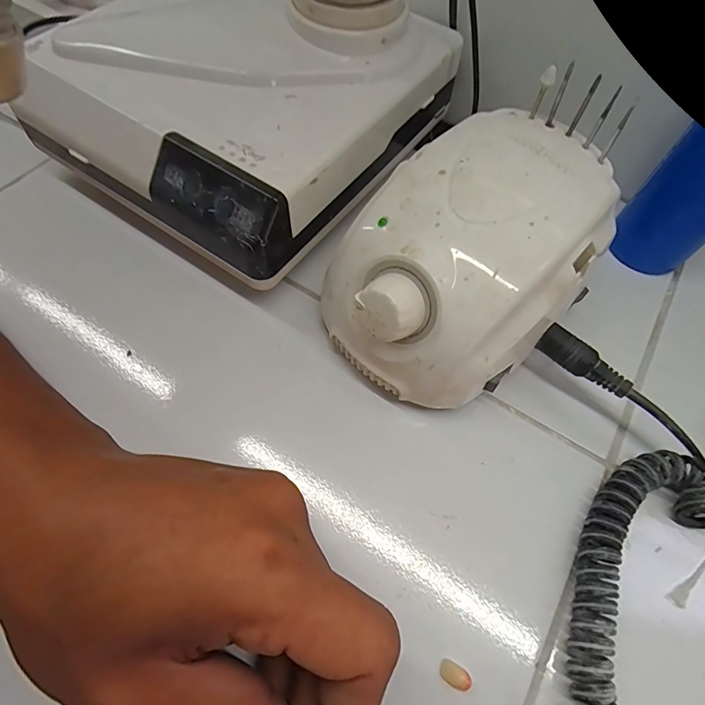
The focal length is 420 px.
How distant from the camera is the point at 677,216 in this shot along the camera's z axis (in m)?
0.24

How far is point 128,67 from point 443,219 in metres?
0.19

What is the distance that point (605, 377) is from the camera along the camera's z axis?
203 mm

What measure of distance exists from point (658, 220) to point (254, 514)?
0.895 feet

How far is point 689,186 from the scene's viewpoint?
228mm

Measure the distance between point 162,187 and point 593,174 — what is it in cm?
21.0

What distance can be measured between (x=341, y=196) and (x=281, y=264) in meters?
0.06

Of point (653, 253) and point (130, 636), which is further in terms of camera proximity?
point (653, 253)

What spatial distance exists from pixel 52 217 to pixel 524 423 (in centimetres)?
31.2

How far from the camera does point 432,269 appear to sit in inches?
6.85

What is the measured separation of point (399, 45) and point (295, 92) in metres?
0.07

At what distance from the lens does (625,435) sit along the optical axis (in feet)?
0.72

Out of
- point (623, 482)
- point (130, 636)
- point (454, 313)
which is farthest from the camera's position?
point (623, 482)

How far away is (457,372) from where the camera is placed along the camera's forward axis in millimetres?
188

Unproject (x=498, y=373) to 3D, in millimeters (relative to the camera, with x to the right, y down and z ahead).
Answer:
(71, 10, 203)

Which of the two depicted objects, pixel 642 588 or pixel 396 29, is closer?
pixel 642 588

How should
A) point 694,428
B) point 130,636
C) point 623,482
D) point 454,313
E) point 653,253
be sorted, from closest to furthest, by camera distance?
point 130,636
point 454,313
point 623,482
point 694,428
point 653,253

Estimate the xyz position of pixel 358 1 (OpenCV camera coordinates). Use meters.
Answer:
(0.003, -0.185, 0.221)

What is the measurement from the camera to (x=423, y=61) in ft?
0.82

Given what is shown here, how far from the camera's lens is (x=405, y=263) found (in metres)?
0.18

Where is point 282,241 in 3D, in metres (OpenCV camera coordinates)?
(-0.036, -0.057, 0.214)

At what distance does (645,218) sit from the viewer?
25.0cm

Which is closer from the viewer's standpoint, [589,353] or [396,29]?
[589,353]
